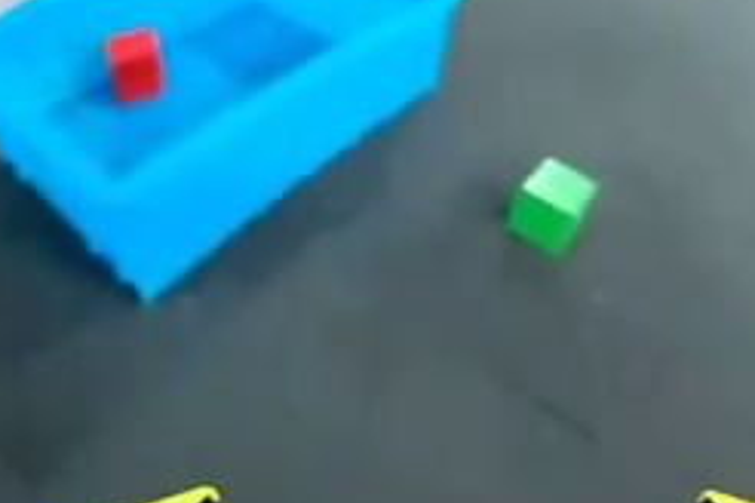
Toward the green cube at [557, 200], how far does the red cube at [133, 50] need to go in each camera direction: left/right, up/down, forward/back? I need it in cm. 22.5 cm right, 8.7 cm down, 0.8 cm back
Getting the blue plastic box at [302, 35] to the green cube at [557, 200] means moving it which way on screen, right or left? Right
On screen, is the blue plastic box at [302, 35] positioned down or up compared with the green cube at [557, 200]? Up
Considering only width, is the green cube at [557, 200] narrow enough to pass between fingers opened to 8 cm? Yes
